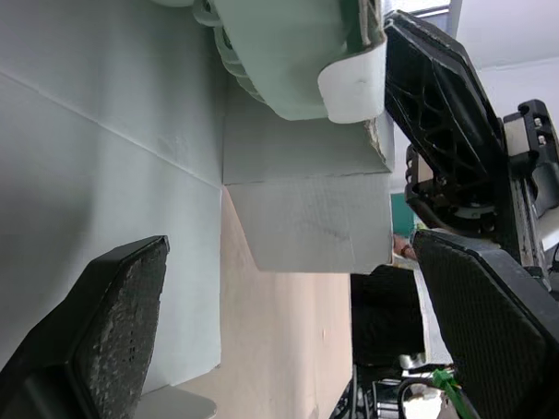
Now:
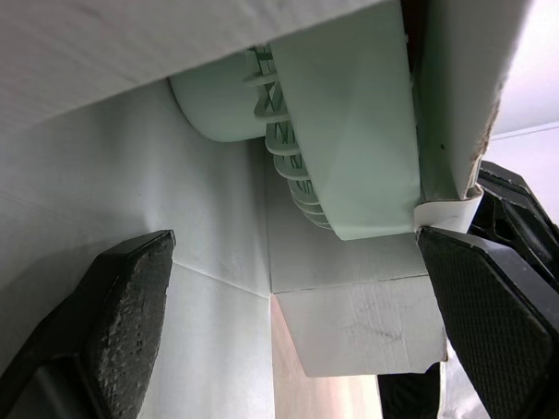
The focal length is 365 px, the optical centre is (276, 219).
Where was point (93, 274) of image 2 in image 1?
on the gripper
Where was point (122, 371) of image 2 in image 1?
on the gripper
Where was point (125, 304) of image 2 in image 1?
on the gripper
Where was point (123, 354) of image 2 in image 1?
on the gripper
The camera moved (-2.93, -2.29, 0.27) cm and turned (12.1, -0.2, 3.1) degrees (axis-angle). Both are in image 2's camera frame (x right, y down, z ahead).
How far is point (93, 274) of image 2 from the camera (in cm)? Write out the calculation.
In image 1: it moves with the camera, so can't triangulate
Estimated depth ≈ 6.8 cm
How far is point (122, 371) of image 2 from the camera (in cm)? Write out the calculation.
In image 1: it moves with the camera, so can't triangulate
Estimated depth ≈ 6.5 cm
